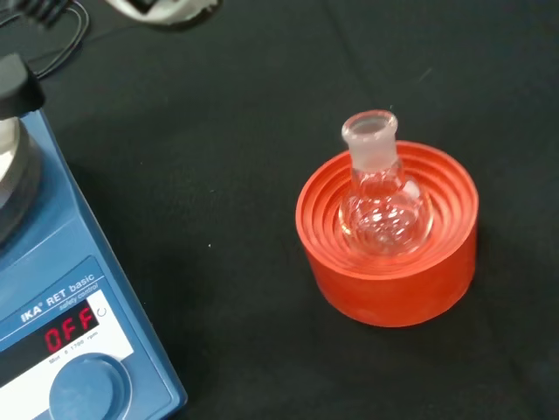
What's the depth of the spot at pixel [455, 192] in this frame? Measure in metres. 0.282
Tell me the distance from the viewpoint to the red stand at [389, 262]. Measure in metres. 0.281
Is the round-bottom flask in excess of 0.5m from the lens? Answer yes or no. no
